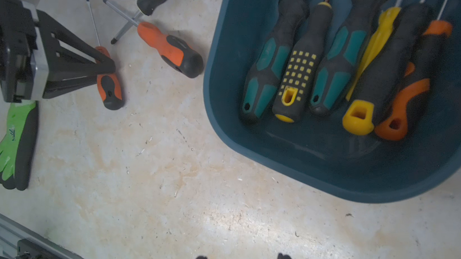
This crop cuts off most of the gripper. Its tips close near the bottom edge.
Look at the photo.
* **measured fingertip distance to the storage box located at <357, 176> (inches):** 4
